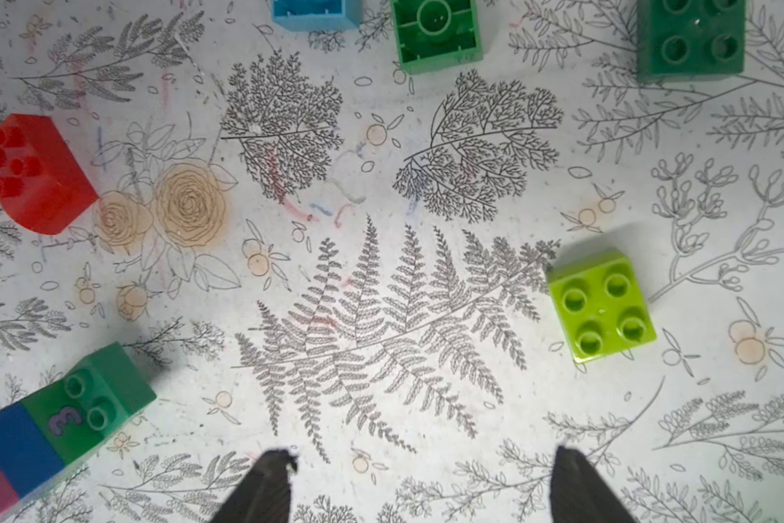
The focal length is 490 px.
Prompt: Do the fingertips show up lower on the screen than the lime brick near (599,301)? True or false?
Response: True

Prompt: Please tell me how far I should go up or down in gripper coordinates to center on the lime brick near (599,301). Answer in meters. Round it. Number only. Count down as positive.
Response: +0.03

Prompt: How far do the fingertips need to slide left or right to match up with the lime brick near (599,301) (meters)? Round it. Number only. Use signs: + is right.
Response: +0.07

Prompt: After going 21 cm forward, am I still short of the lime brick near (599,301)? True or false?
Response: False

